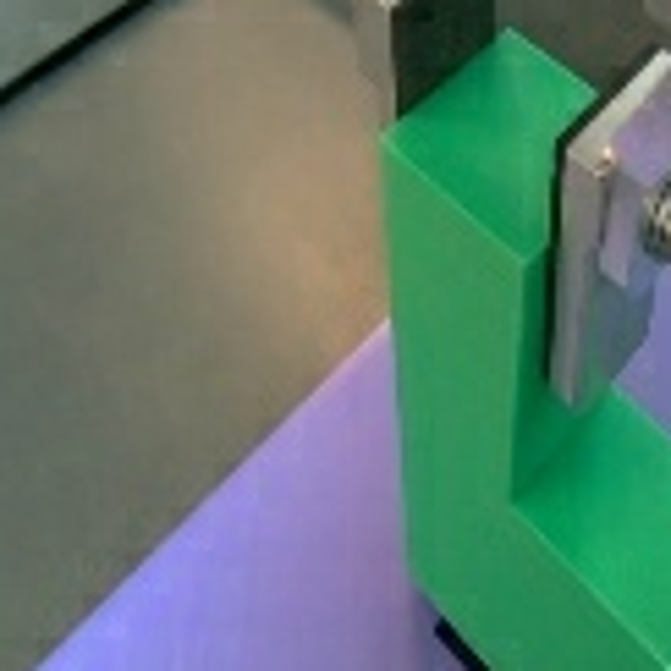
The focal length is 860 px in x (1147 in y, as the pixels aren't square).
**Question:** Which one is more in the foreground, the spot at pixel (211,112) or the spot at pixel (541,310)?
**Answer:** spot at pixel (541,310)

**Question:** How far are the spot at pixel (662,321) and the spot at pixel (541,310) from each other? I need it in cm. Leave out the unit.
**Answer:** 12.7

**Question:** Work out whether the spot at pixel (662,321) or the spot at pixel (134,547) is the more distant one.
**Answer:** spot at pixel (134,547)

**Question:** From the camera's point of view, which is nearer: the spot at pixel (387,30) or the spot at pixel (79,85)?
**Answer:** spot at pixel (387,30)

